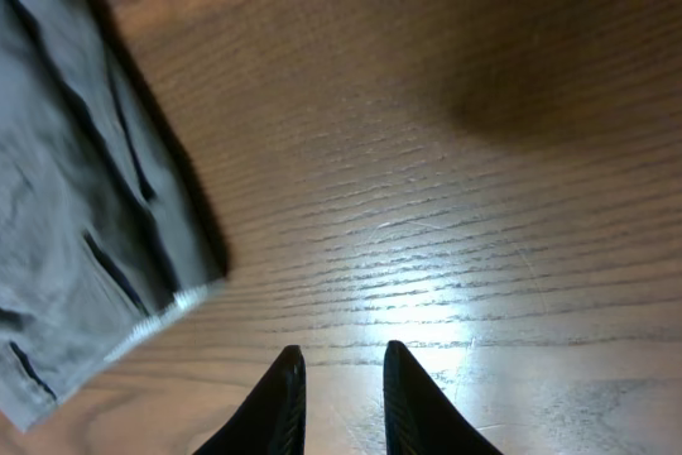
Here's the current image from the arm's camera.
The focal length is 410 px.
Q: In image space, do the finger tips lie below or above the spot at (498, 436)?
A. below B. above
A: B.
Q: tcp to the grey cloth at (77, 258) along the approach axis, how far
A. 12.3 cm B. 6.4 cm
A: A.
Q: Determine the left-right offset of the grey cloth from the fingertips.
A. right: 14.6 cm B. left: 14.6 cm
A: B.
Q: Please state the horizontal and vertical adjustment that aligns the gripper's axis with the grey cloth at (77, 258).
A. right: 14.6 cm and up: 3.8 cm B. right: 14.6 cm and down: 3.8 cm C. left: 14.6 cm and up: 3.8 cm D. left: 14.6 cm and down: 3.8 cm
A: D.
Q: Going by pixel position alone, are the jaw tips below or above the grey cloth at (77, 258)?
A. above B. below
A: B.
